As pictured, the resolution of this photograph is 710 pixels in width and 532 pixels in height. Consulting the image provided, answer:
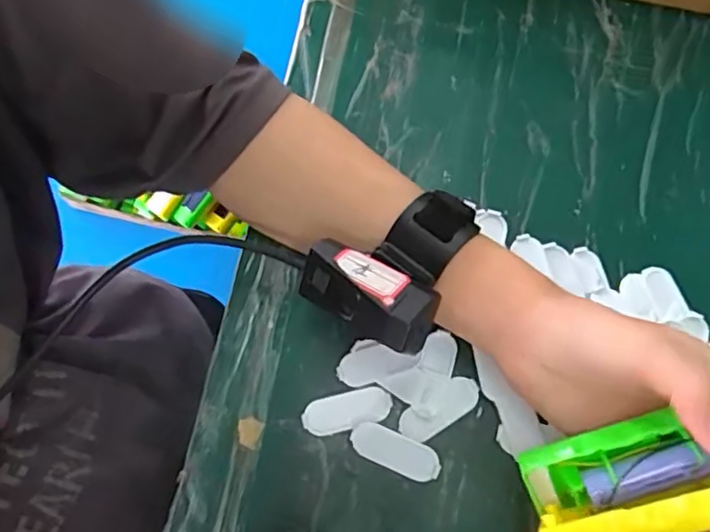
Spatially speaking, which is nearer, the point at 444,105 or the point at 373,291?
the point at 373,291

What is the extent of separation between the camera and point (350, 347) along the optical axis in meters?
0.36

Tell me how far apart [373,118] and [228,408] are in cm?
20.3

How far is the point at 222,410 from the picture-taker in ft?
1.17

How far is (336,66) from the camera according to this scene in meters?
0.42

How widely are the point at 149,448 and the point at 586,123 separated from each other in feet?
1.20

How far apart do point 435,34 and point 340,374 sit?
242 millimetres

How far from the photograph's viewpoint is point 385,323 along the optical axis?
11.42 inches

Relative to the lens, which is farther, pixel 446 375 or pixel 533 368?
pixel 446 375

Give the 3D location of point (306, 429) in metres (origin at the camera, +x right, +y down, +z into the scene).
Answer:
(-0.027, 0.092, 0.351)

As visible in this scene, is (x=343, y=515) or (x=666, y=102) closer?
(x=343, y=515)

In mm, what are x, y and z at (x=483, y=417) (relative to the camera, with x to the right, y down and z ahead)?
(72, 85, 352)

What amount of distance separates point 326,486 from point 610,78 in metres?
0.32

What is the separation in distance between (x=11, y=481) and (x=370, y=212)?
26.9 cm

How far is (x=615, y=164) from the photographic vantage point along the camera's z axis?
0.40 meters

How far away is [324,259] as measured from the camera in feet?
1.02

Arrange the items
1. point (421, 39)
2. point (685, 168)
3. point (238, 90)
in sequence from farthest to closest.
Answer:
point (421, 39) > point (685, 168) > point (238, 90)

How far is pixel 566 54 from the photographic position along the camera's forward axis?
42.4 centimetres

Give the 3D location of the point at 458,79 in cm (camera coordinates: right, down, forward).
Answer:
(6.9, -12.5, 42.0)

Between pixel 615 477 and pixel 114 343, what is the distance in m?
0.33

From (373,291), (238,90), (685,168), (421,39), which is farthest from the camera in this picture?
(421,39)

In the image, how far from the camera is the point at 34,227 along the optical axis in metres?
0.39

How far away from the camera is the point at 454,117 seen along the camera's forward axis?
1.346ft
